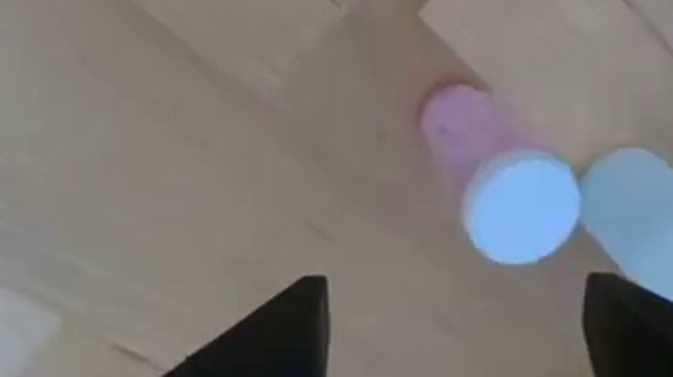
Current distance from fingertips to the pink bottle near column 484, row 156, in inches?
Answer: 2.0 inches.
